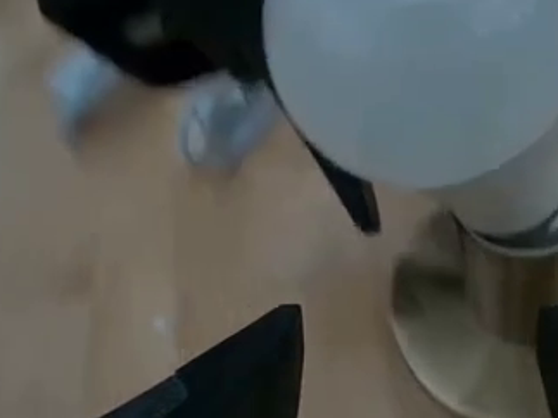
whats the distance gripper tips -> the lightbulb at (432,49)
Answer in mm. About 52 mm straight-line.
